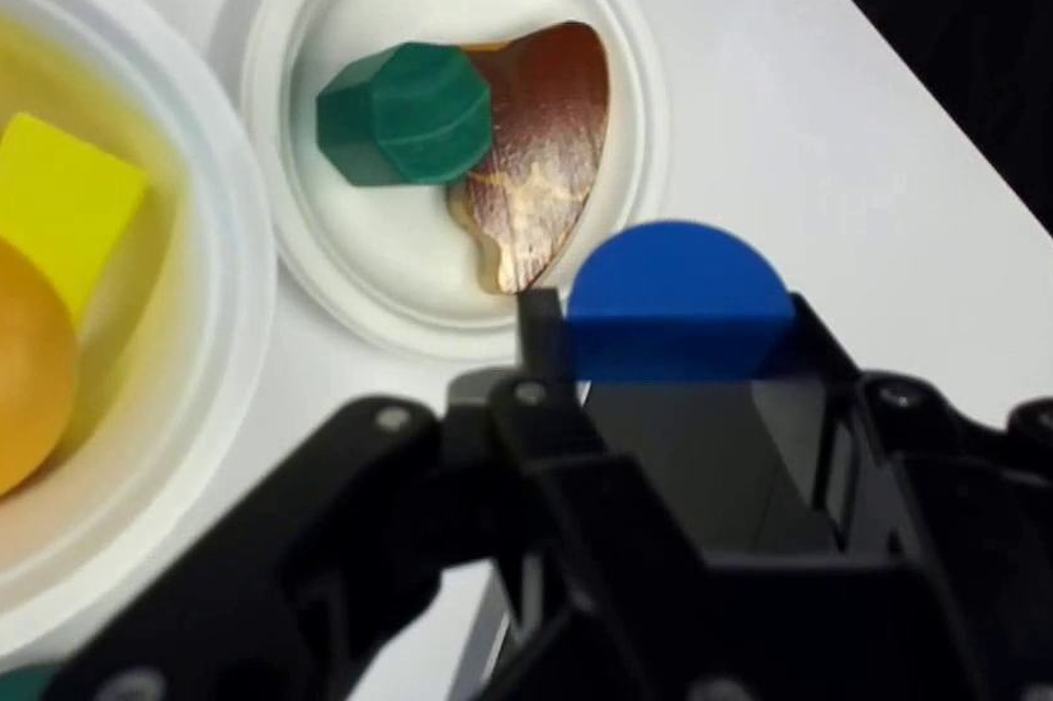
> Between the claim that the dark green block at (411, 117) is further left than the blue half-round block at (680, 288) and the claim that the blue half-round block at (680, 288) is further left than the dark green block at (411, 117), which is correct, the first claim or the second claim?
The first claim.
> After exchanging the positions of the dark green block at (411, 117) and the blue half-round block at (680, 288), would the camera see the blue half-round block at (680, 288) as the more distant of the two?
Yes.
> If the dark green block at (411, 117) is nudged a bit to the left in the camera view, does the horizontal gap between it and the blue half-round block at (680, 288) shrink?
No.
